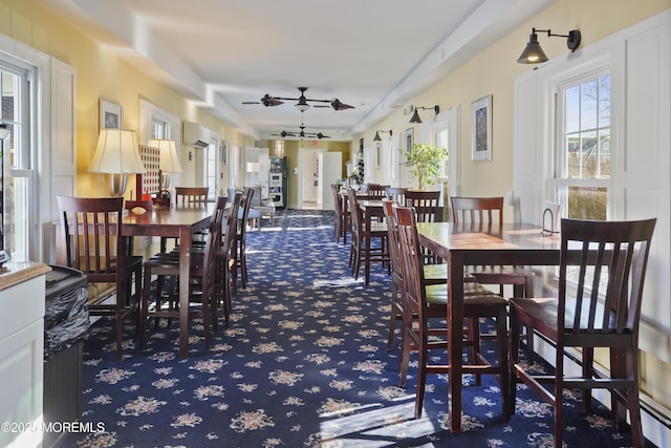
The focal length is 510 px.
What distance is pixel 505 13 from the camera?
12.5 ft

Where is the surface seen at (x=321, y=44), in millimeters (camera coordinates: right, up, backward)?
(-154, 1947, -5574)

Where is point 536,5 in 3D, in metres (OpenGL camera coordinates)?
(1.41, 1.53, -3.61)

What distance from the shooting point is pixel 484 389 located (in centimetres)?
270

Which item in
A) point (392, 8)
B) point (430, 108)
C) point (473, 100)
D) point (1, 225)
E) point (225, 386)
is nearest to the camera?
point (1, 225)

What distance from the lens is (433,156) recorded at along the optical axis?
6.37 metres

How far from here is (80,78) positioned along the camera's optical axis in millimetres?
4078

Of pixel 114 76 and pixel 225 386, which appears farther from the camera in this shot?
pixel 114 76

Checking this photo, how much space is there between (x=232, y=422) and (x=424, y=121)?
230 inches

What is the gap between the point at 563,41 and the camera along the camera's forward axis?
340cm

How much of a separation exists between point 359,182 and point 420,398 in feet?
35.3

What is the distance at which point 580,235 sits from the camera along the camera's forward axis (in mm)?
1911

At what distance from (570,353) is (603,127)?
1357 mm

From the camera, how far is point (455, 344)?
2.31 metres

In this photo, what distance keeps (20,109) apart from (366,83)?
5.29m

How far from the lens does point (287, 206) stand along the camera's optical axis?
56.1ft

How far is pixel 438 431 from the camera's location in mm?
2248

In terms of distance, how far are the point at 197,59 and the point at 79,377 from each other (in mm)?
4943

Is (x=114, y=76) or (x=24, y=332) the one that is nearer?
(x=24, y=332)

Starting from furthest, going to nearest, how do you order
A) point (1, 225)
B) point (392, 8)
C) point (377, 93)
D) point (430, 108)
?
point (377, 93), point (430, 108), point (392, 8), point (1, 225)

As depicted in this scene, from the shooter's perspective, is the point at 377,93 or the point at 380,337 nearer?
the point at 380,337

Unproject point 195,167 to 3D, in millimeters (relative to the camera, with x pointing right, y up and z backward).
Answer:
(-2305, 932, -8453)

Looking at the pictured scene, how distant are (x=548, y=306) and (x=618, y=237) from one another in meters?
0.54
